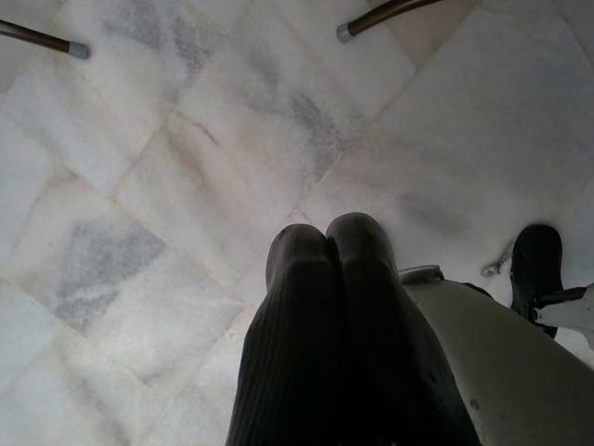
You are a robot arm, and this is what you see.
Give me the depth of point [510, 293]. Give it in meters. Return JSON.
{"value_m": 0.633}
Which has the larger distance to the camera, point [474, 71] or point [450, 287]? Return JSON.
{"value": "point [474, 71]"}
What's the depth of point [19, 102] in this frame (meters)? Return JSON.
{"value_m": 0.687}
